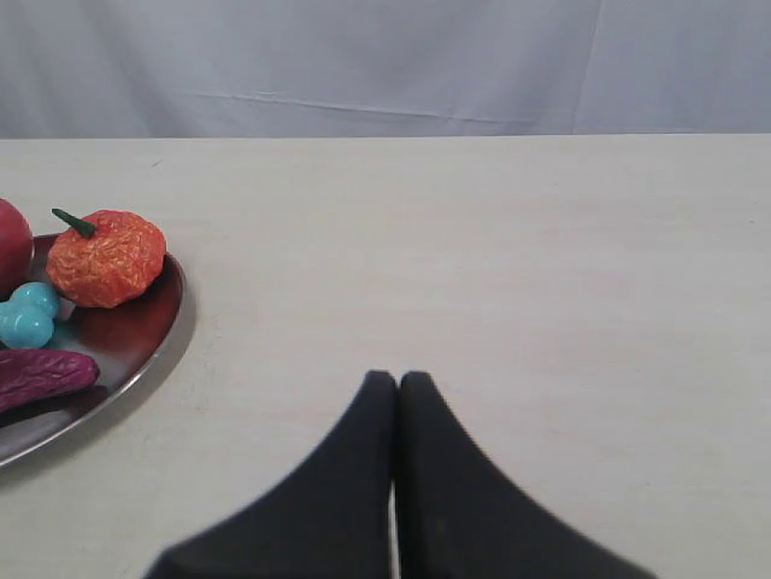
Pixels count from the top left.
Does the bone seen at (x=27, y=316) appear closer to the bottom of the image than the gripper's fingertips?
no
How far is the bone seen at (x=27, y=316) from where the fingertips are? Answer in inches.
about 14.5 in
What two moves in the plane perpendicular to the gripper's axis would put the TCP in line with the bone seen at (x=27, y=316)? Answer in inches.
left 9.3 in, down 3.9 in
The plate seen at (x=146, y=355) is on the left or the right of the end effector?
left
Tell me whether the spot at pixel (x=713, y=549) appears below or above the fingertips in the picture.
below
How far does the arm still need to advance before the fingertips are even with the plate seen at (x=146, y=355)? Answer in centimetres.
about 24.1 cm
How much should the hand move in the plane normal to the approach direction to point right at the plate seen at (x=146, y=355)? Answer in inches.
left 6.0 in, down 4.5 in
